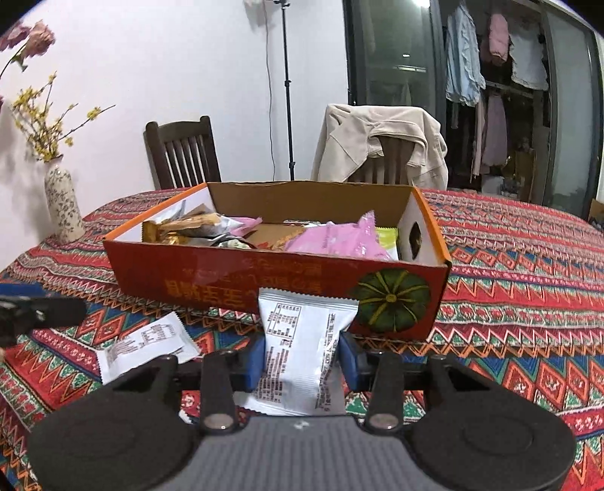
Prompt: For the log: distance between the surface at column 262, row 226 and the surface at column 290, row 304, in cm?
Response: 28.8 cm

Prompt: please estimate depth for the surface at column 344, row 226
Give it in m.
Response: 0.231 m

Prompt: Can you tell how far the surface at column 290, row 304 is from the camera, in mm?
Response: 161 mm

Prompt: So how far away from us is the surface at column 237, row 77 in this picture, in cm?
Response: 124.3 cm

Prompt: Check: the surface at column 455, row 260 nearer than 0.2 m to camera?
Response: No

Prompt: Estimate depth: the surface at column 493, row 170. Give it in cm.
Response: 277.1 cm

